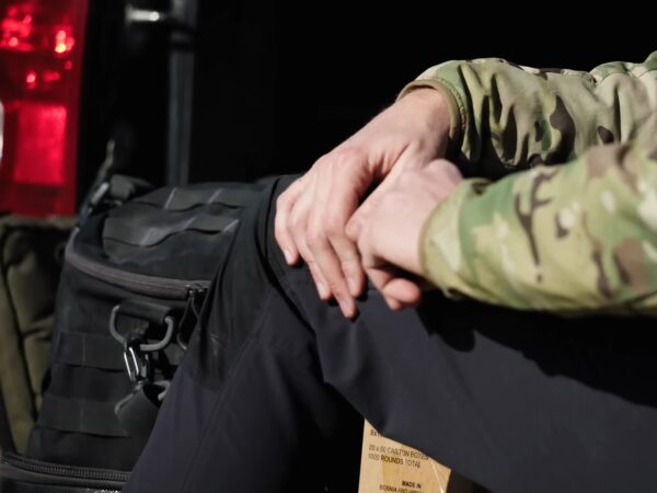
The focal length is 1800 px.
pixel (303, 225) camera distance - 1.38 metres.
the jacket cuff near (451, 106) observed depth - 1.43 metres.
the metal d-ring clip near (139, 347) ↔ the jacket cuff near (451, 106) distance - 0.40 metres.
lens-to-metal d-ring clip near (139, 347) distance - 1.63 metres.
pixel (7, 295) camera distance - 1.87 metres.
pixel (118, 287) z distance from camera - 1.67 metres.
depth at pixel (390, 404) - 1.37 metres.
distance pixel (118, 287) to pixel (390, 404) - 0.41 metres.
